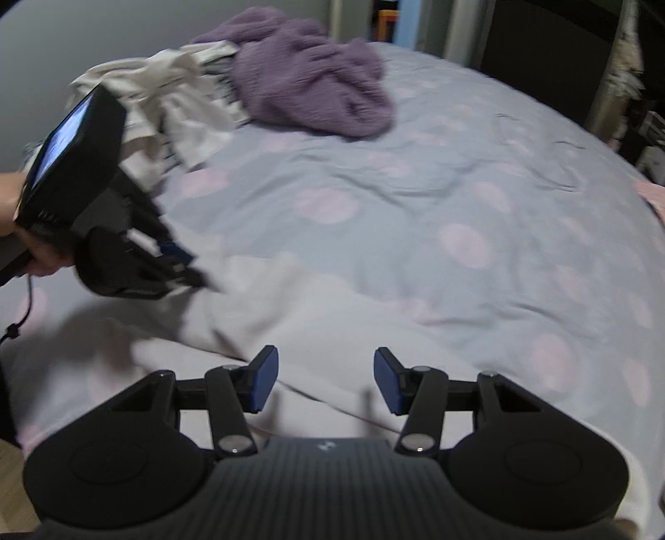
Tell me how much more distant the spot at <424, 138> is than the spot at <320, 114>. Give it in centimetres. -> 7.0
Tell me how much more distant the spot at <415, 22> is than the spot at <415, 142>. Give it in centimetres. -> 197.1
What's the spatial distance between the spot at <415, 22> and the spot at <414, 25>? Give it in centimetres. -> 4.1
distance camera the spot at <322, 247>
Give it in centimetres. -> 33.3
